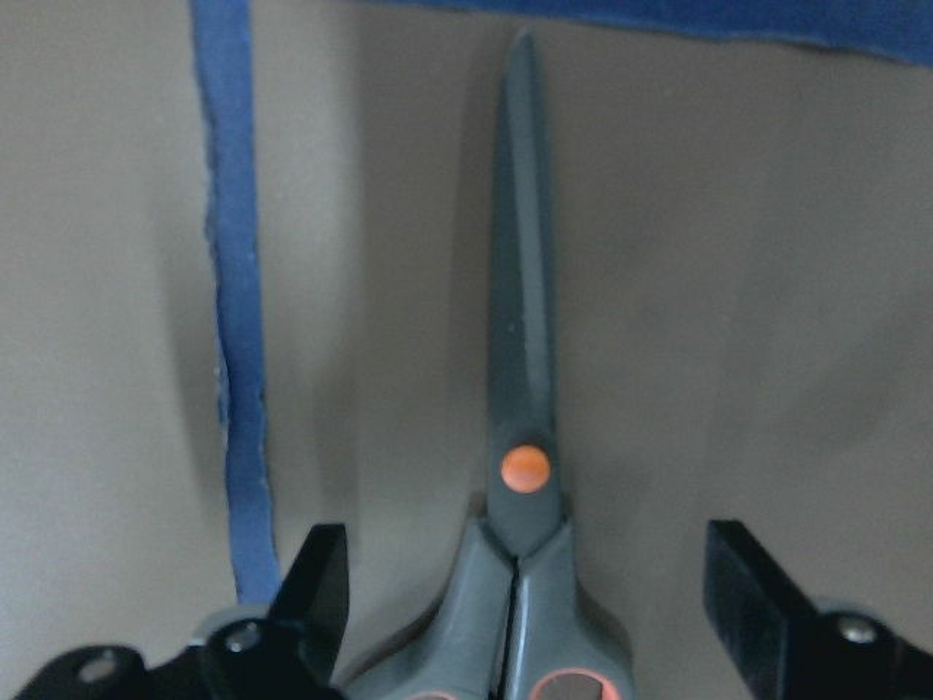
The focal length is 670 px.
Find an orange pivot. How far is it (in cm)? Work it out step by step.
Location: (526, 465)
Opposite edges: (500, 469), (550, 469)
Span in the image = 550 − 500 = 50 px
Real span ≈ 1.0 cm
Distance from the camera = focal length × real span ÷ span in the image = 670 × 1.0 ÷ 50 = 13.4 cm
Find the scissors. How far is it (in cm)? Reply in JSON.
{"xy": [510, 635], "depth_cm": 16.2}
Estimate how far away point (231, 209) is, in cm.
12.2
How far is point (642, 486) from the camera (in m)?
0.151
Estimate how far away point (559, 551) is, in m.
0.151
